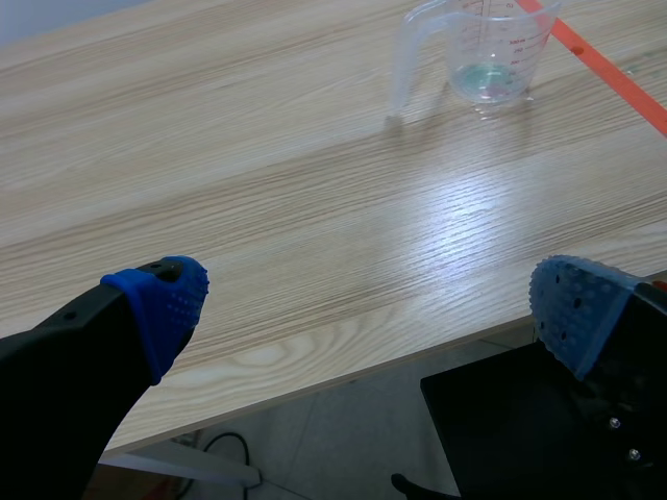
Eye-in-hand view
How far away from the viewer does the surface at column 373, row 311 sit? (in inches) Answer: Roughly 11.1 in.
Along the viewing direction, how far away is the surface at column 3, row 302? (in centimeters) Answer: Roughly 33.3 cm.
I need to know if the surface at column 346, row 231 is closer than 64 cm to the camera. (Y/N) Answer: Y.
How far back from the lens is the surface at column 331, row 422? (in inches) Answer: Roughly 36.0 in.
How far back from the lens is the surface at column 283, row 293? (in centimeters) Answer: Roughly 29.9 cm.
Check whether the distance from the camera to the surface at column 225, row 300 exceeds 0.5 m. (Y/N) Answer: N.
